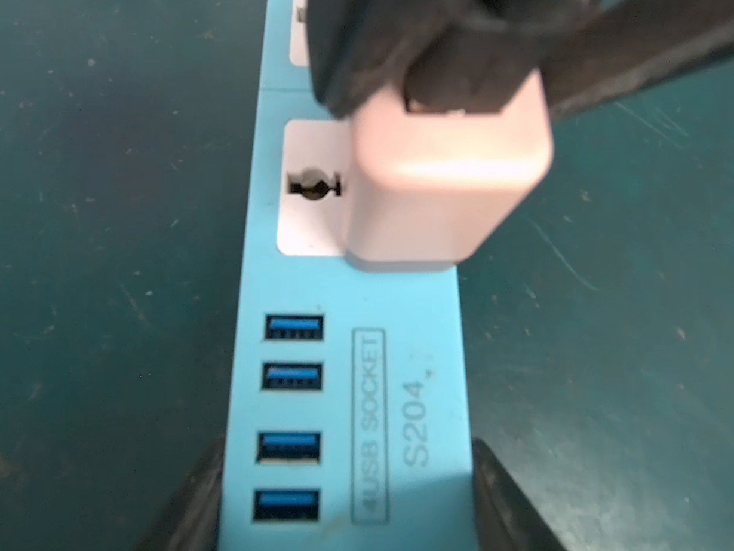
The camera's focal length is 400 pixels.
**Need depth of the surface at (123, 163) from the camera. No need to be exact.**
about 0.12 m

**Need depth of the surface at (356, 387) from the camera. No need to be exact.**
about 0.07 m

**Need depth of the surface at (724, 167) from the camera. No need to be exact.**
about 0.13 m

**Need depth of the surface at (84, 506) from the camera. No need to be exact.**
about 0.10 m

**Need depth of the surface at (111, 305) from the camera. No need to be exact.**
about 0.11 m

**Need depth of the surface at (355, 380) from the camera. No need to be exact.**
about 0.08 m

